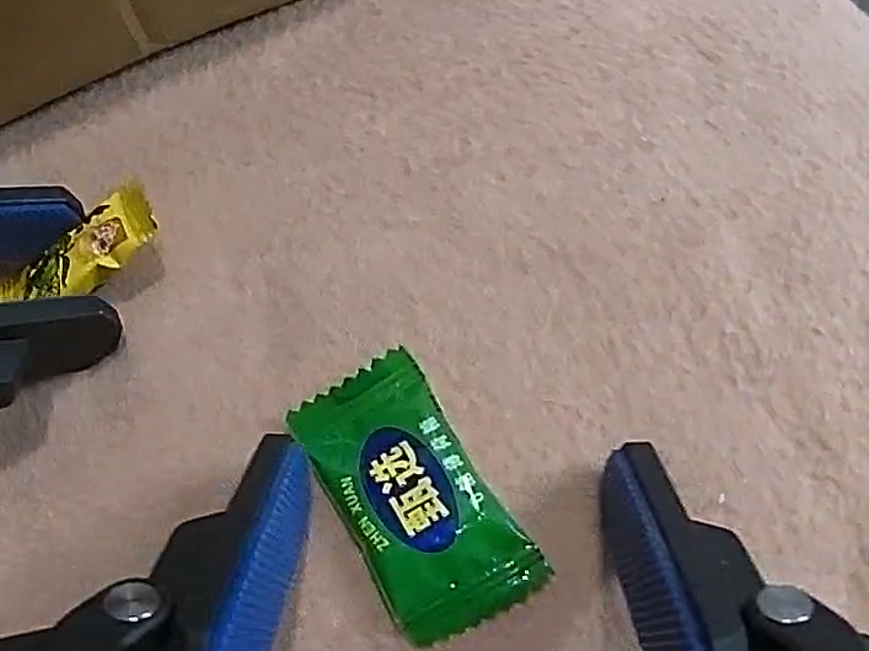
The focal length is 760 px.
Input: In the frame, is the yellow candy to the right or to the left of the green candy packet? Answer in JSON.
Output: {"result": "left"}
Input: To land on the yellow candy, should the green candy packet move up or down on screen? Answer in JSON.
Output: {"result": "up"}
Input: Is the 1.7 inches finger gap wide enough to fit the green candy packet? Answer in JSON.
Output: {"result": true}
